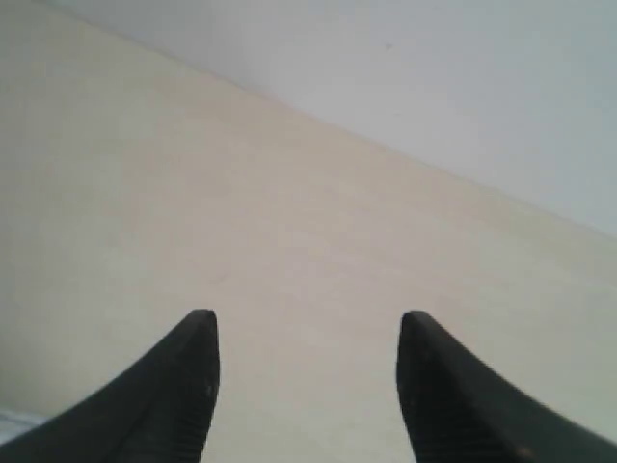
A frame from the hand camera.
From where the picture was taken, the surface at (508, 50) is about 29 cm away.
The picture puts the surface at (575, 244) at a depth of 38 cm.
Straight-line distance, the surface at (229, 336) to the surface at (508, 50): 24 cm.
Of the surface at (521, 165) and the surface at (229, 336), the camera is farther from the surface at (521, 165).
